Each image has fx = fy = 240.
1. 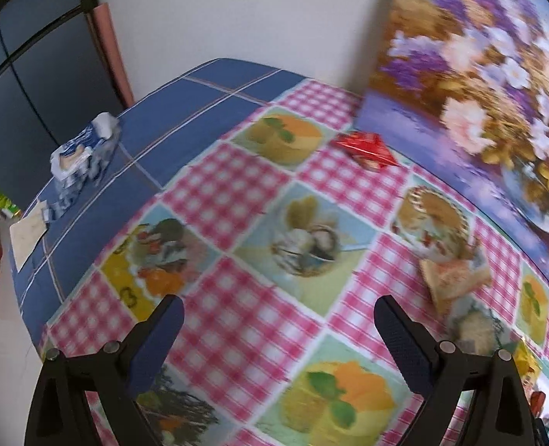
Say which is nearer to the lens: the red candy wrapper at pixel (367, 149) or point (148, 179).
red candy wrapper at pixel (367, 149)
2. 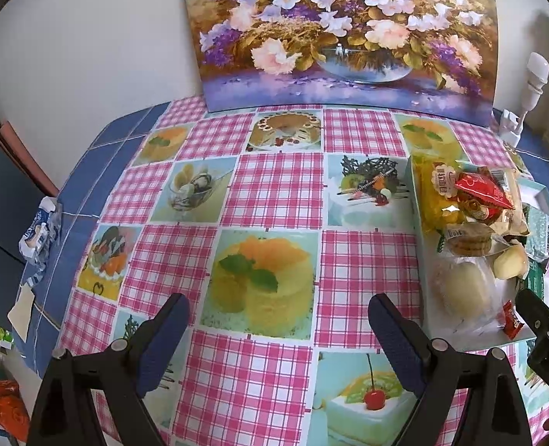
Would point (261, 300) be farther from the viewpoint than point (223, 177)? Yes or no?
no
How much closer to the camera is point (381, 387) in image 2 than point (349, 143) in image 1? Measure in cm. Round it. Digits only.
10
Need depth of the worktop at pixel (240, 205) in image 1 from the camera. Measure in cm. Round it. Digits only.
27
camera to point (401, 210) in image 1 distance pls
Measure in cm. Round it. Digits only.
26
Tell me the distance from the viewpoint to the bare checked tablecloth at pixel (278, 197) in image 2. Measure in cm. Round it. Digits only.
29
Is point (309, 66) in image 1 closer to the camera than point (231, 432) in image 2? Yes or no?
no
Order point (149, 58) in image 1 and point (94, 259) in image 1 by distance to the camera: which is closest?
point (94, 259) in image 1
